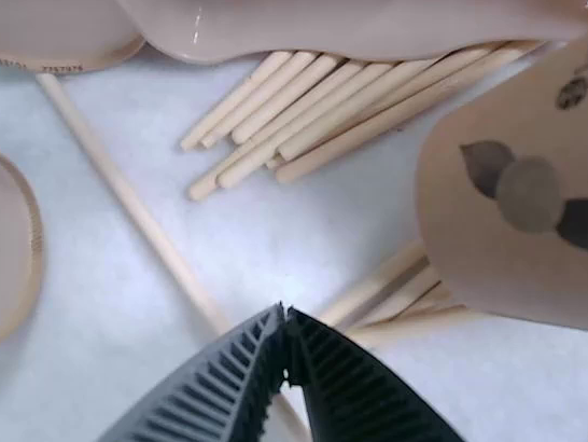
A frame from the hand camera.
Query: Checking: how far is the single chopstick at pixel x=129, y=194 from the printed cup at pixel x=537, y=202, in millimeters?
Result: Around 123 millimetres
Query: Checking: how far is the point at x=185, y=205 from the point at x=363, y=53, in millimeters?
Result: Around 74 millimetres
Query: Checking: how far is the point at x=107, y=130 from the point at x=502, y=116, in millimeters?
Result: Around 128 millimetres
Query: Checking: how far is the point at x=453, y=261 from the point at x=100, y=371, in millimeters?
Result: Around 110 millimetres
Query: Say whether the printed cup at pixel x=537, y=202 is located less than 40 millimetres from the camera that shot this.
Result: No
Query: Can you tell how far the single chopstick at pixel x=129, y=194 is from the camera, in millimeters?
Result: Around 159 millimetres
